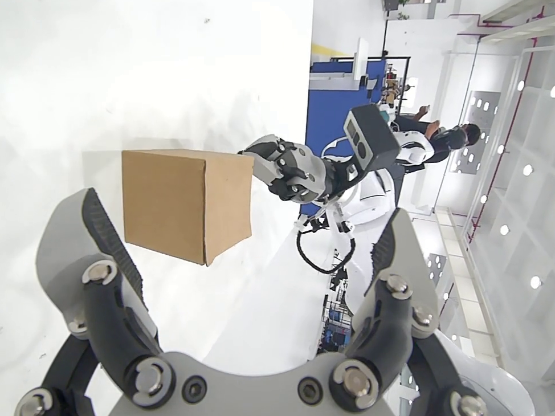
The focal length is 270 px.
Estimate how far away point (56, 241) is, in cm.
7.8
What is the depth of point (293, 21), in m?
0.51
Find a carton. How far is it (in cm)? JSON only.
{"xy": [180, 200], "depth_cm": 20.5}
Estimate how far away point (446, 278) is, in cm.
560.8
